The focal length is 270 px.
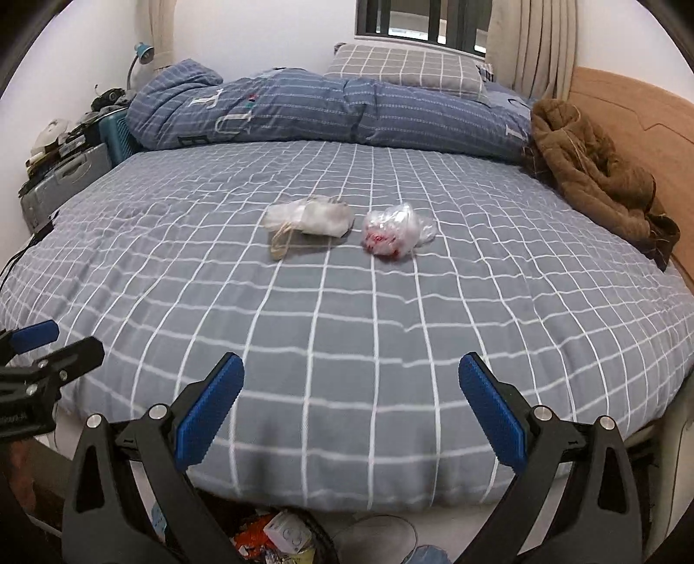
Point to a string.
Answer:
(277,251)

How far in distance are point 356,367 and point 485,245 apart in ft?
0.836

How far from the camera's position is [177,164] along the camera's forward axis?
0.620 m

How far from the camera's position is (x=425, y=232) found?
13.28 inches

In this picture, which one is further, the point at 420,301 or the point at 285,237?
the point at 285,237

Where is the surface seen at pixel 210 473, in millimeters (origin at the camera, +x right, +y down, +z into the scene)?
(-102, 136, 134)

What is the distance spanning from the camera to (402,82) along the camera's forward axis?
28.75 inches

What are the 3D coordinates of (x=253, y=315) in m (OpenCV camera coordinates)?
(-0.084, 0.028, 0.213)

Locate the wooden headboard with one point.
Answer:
(638,126)

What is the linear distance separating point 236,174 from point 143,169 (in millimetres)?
475

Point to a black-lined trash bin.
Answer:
(277, 539)

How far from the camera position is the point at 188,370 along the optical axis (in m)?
0.164

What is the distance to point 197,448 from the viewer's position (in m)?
0.060

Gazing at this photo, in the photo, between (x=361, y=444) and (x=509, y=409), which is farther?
(x=361, y=444)

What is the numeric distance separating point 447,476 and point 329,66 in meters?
1.178

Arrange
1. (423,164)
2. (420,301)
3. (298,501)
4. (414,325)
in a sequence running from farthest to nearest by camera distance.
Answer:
(423,164)
(420,301)
(414,325)
(298,501)

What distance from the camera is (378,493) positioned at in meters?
0.140

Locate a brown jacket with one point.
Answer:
(594, 169)

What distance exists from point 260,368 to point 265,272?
117 mm

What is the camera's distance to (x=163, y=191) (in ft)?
1.450

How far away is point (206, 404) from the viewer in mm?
74

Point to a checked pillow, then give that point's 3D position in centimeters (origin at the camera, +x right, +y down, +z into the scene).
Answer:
[405,70], at (19.0, -77.5, 73.5)
